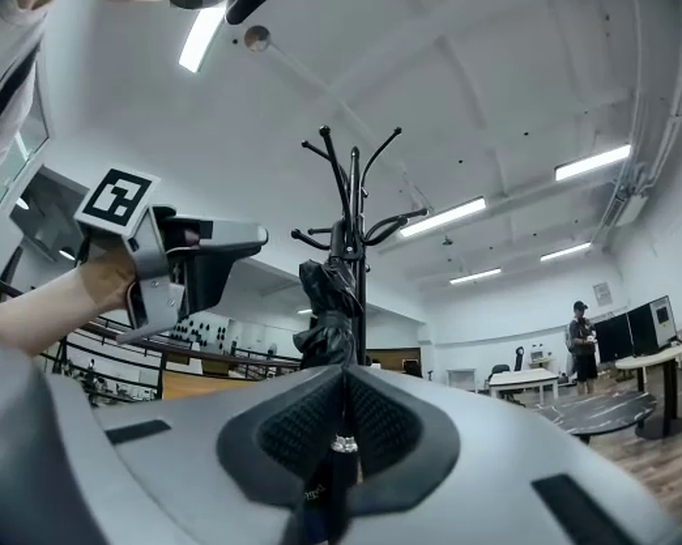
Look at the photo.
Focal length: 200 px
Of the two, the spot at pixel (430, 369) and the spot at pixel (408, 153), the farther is the spot at pixel (430, 369).
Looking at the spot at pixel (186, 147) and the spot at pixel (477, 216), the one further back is the spot at pixel (477, 216).
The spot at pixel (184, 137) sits 1.96 m from the camera.
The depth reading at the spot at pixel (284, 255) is 2.79 m.
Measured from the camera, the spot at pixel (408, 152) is 2.53 m away.
